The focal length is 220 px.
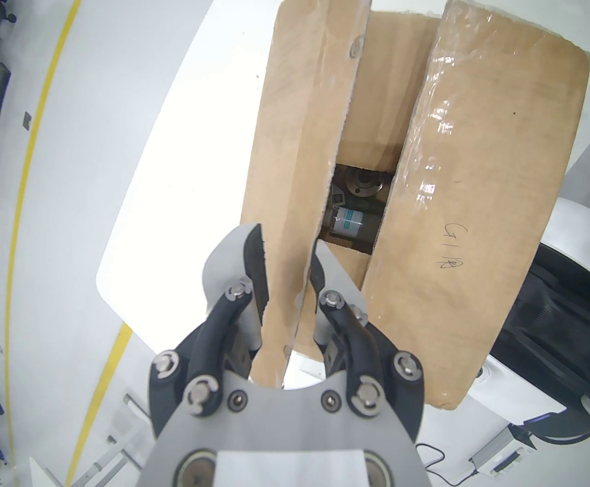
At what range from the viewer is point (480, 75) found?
0.464 ft

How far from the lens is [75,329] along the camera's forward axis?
5.260 feet

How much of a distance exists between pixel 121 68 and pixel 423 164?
1702mm

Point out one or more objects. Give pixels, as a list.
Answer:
- labelled cylinder (355, 221)

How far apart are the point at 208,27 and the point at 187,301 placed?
51.1 centimetres

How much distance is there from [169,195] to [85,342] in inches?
76.15

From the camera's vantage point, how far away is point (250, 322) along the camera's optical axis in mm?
88

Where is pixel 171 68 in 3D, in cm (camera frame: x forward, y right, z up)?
(105.3, -57.5, 90.0)

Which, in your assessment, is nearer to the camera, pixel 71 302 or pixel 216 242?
pixel 216 242

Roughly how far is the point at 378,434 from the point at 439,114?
0.20 meters

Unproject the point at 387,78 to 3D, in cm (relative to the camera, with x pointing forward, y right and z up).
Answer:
(16.2, 7.9, 12.9)

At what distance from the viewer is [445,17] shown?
0.14 meters

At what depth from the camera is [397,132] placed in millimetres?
171

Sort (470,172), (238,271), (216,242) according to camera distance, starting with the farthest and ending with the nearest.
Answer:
(216,242) → (470,172) → (238,271)

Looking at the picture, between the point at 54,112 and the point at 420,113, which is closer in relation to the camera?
the point at 420,113

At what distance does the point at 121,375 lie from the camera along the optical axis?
1.50 m

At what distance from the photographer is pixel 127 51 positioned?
1119 millimetres

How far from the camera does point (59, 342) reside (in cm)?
171.6
